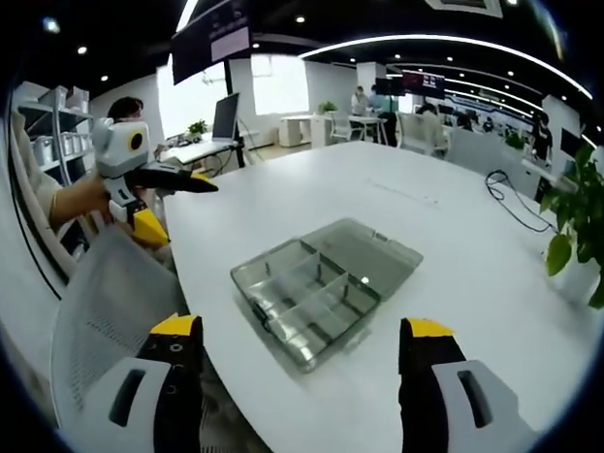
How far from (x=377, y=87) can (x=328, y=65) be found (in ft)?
9.27

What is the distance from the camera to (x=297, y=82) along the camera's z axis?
454.1 centimetres

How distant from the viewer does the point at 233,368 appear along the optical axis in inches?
7.26

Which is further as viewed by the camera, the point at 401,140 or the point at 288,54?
the point at 288,54

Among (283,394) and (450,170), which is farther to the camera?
(450,170)

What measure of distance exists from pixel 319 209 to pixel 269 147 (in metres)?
4.76

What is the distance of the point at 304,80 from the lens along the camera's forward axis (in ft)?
15.09

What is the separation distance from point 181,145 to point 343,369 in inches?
124.24

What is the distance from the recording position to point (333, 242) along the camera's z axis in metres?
0.33

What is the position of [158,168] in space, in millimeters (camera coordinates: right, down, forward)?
(-208, -85, 237)

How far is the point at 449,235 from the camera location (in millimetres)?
351

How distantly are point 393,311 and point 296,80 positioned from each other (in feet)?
19.24

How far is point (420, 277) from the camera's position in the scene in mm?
275

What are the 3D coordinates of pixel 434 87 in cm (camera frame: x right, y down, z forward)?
(169.9, -178.4, 175.9)

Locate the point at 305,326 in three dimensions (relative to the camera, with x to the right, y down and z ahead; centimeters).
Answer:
(0.5, 12.1, 22.8)

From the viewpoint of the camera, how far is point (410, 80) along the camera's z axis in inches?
75.15

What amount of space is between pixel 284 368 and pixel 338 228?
0.805ft

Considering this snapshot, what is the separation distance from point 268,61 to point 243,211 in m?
5.47

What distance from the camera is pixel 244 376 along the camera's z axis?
176 mm

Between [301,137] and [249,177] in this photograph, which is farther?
[301,137]

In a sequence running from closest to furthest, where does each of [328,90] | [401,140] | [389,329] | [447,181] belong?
[389,329]
[447,181]
[401,140]
[328,90]

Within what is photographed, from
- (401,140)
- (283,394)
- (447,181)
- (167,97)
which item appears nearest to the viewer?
(283,394)

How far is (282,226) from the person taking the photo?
1.405 ft
